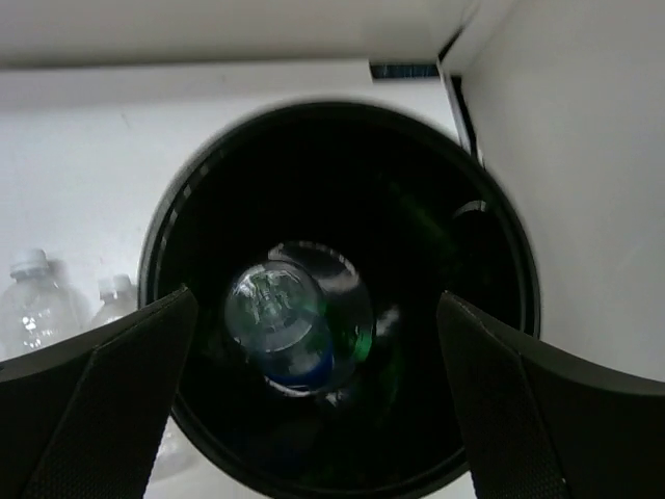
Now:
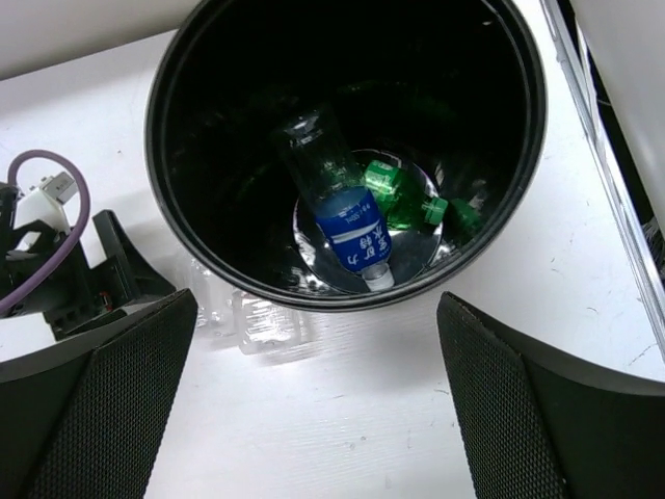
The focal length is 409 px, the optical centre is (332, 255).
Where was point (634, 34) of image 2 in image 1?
[526, 174]
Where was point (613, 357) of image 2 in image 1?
hidden
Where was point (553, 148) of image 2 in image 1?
hidden
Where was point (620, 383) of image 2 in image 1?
on the gripper
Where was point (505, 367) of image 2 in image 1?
on the gripper
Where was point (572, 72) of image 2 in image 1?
hidden
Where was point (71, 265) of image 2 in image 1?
out of view
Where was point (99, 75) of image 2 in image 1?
out of view
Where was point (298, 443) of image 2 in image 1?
out of view
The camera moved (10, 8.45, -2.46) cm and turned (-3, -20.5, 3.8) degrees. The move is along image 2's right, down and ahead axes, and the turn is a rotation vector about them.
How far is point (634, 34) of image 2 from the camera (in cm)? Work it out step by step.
In image 1: (526, 174)
Lens distortion: small
Without the rotation = (526, 174) rotated by (3, 20.5, -3.8) degrees = (750, 101)
Disparity in x = 750 - 634 = 116 px
Pixels from centre = 750 - 332 = 418 px
Depth = (focal length * move right - pixels from centre * move ahead) / disparity = (409 * 10 - 418 * (-2.46)) / 116 = (4090 - (-1028.28)) / 116 = 5118.28 / 116 = 44.1 cm
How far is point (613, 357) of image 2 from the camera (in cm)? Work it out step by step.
In image 1: hidden, so can't triangulate
Depth ≈ 43.2 cm
